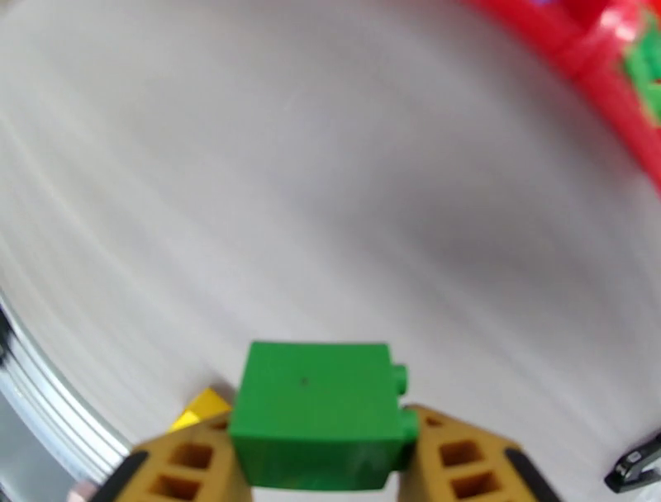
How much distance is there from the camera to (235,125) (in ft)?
0.591

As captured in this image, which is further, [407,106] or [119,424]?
[119,424]

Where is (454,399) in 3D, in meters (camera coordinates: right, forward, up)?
(0.078, 0.190, -0.091)

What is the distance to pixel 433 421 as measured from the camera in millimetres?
79

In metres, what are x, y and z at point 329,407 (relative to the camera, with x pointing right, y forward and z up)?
(0.000, 0.072, -0.035)

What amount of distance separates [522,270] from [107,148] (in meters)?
0.272

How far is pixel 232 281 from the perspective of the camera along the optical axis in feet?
0.622

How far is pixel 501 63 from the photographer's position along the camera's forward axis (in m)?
0.166

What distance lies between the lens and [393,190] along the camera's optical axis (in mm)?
179

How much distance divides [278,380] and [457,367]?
0.145 meters

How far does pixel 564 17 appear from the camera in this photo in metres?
0.125

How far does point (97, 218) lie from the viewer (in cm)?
19.0

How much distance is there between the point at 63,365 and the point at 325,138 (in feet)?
0.885

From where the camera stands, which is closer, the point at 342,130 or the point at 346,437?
the point at 346,437

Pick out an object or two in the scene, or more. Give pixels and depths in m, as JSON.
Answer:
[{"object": "green brick", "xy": [316, 400], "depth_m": 0.074}]

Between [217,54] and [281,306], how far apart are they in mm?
156

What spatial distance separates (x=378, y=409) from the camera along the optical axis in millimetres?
72

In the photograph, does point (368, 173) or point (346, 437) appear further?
point (368, 173)
